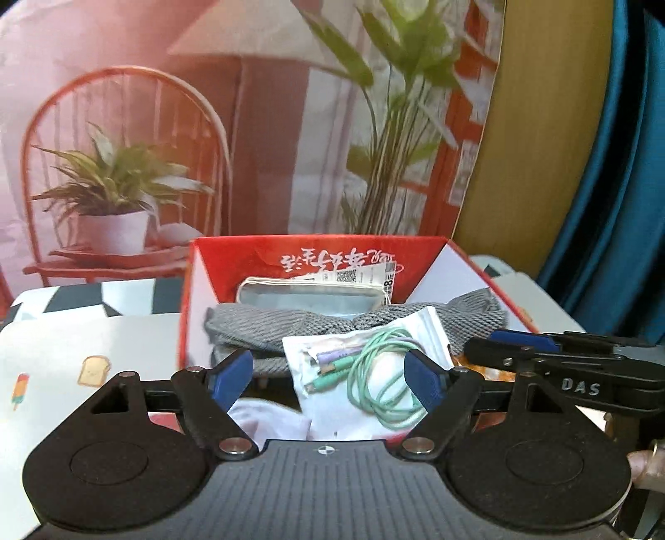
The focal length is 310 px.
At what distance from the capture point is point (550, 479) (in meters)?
0.037

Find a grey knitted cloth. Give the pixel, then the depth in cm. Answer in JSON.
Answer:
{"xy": [266, 327], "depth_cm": 26.4}

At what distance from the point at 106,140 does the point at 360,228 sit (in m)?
0.542

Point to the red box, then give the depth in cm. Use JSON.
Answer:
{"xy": [420, 258], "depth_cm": 38.4}

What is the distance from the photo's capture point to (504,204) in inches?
26.73

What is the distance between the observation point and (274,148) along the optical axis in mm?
510

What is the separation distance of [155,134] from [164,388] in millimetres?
498

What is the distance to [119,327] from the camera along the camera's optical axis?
335 mm

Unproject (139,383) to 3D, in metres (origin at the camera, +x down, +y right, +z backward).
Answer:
(0.034, -0.058, -0.081)

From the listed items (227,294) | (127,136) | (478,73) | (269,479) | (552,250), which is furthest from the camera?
(552,250)

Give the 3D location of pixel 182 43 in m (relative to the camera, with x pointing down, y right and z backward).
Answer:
(-0.366, -0.226, -0.351)

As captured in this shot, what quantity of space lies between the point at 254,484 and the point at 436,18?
26.68 inches

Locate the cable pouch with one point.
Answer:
(374, 374)

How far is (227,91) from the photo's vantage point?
42.4cm

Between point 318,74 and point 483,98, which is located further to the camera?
point 483,98

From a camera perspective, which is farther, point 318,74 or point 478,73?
point 478,73

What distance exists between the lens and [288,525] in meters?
0.037

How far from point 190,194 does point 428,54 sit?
0.522m

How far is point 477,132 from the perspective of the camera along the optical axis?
58.4 cm

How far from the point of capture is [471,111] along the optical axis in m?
0.552
